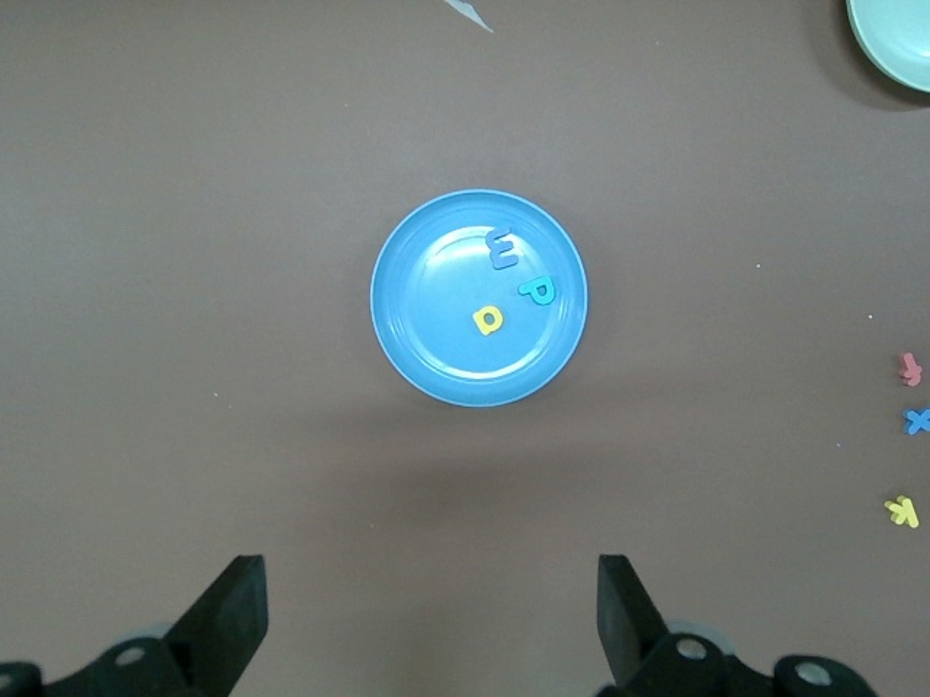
How far to the left or right of where the gripper is pointing is the blue plate at (480,283)?
0.020 m to the right

How far vertically does the blue plate at (480,283) sit from the gripper's forward line, in the gripper's own frame?
0.096 m up

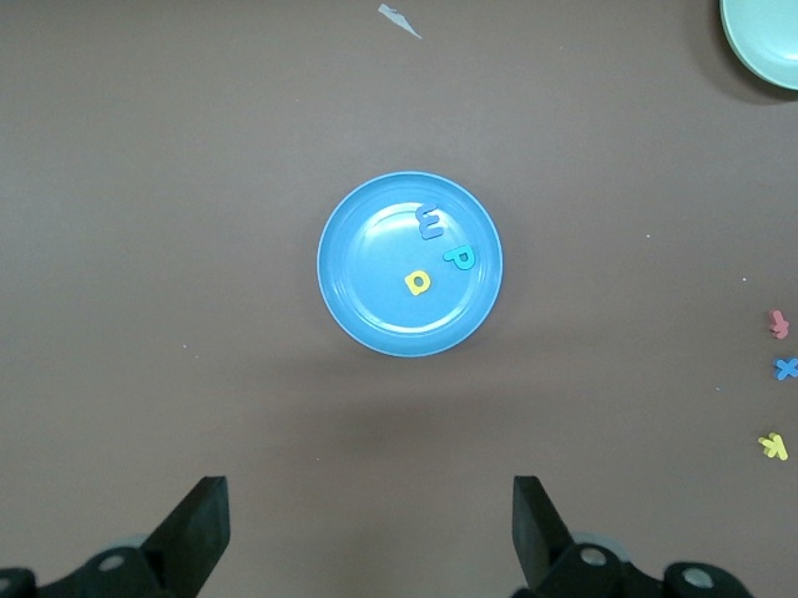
How far to the left or right of where the gripper is pointing is the blue plate at (408,264)?
0.016 m to the right

How far vertically does the blue plate at (408,264) sit from the gripper's forward line, in the gripper's own frame?
0.073 m up

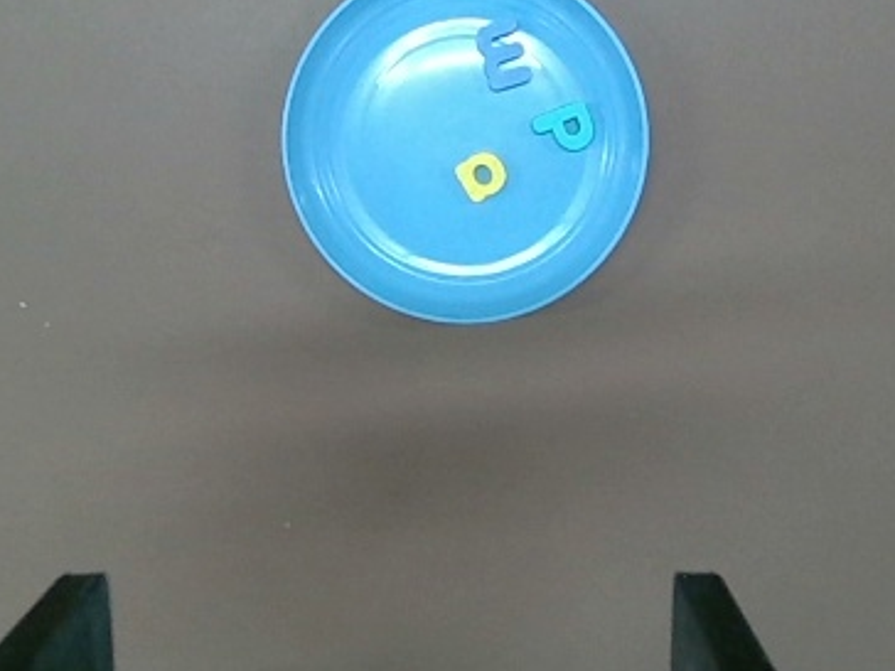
How far to the left or right of where the gripper is pointing is the blue plate at (465,126)?
0.016 m to the right

How far vertically does the blue plate at (465,126) sit from the gripper's forward line, in the gripper's own frame?
0.089 m up

